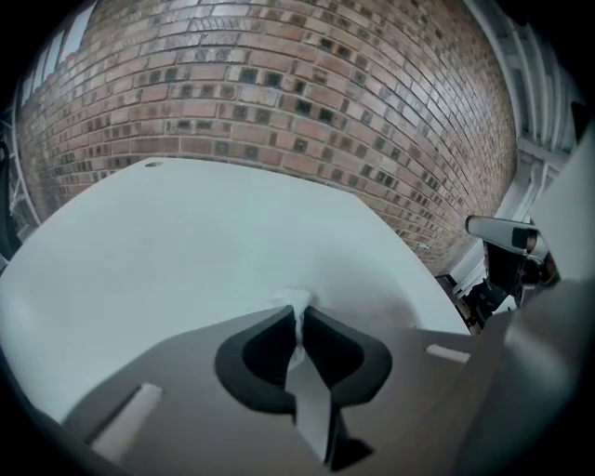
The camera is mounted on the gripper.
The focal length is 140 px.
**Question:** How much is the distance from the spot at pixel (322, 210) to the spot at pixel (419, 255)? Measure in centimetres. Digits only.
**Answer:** 128.3

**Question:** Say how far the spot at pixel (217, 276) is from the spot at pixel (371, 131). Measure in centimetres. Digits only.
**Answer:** 61.7

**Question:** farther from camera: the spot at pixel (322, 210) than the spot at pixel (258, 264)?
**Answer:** yes

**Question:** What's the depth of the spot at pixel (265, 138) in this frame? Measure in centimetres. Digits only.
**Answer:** 38.7

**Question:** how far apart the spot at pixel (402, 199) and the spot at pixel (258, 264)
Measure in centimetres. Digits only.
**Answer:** 78.4

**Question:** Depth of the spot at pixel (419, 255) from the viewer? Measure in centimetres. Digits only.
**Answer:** 102.4

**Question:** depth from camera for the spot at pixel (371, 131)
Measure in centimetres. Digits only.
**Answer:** 40.5

